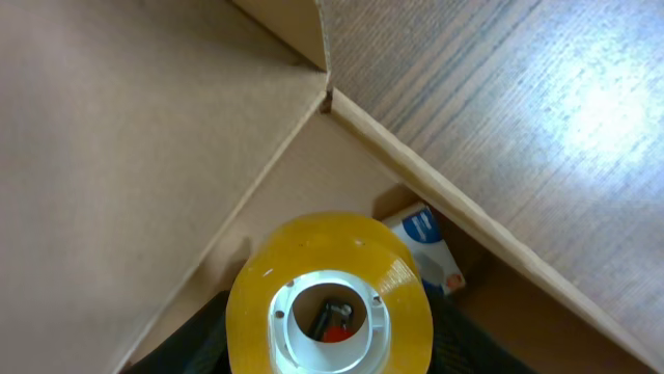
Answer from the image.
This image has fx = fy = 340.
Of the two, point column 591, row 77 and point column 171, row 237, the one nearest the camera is point column 171, row 237.
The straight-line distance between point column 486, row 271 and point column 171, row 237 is 0.161 m.
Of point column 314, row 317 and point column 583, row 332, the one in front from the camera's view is point column 583, row 332.
